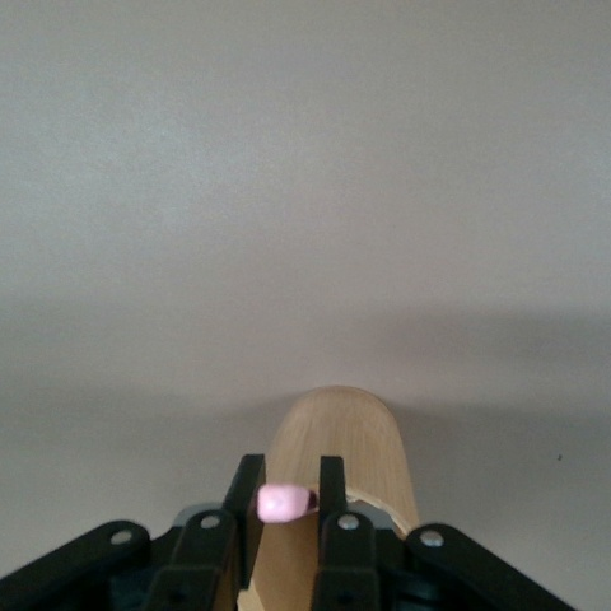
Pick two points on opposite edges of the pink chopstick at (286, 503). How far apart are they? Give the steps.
True size ≈ 1.2 cm
Opposite edges: (286, 484), (286, 522)
Apparent size = 522 − 484 = 38 px
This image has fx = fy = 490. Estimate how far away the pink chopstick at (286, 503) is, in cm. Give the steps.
Distance from the camera = focal length × true size ÷ apparent size = 490 × 1.2 ÷ 38 = 15.5 cm
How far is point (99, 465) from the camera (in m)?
0.34
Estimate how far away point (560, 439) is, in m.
0.32
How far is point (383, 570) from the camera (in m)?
0.11
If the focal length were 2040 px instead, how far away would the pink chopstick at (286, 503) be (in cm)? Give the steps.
Distance from the camera = focal length × true size ÷ apparent size = 2040 × 1.2 ÷ 38 = 64.4 cm
